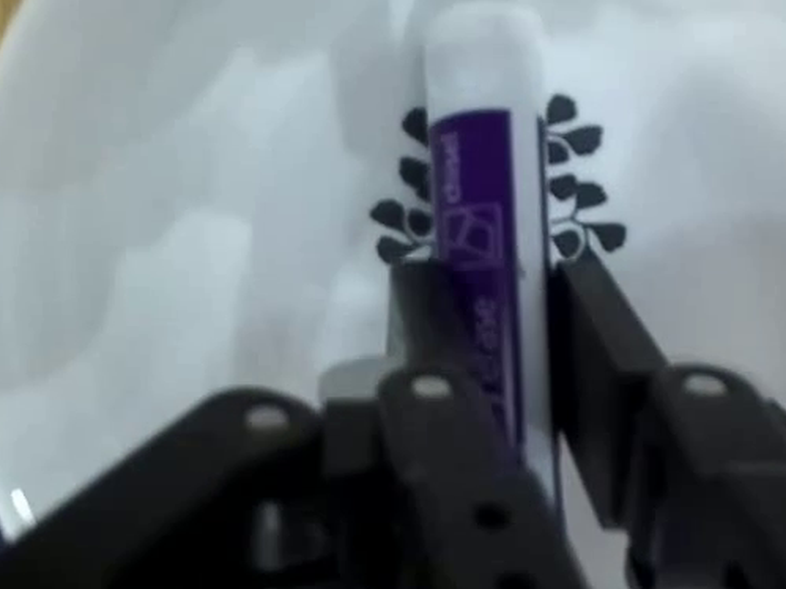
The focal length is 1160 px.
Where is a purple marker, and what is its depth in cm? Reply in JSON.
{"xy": [484, 37], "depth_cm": 17.3}
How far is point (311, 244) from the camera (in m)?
0.189
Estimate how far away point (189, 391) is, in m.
0.180
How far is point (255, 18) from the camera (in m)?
0.161
